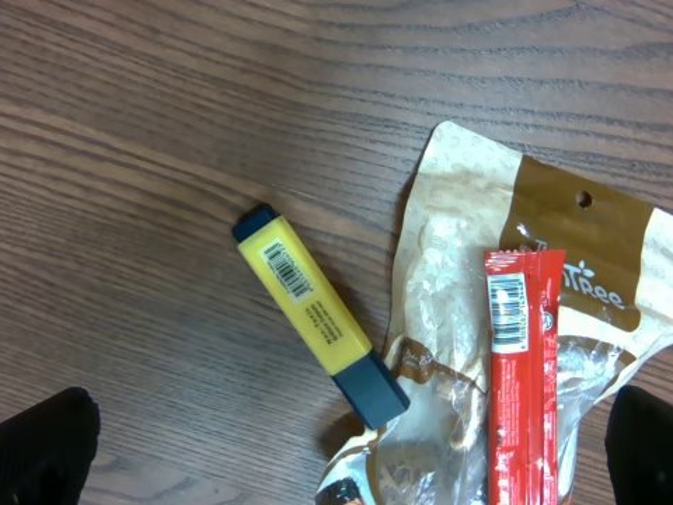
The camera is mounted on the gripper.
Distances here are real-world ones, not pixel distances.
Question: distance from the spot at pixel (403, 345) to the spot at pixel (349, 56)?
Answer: 13.4 cm

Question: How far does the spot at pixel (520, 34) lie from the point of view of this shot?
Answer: 20.3 cm

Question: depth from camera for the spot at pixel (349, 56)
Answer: 20.4 cm

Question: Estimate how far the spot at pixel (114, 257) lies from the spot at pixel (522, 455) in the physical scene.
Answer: 20.8 cm

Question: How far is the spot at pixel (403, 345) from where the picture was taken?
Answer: 21.4 cm

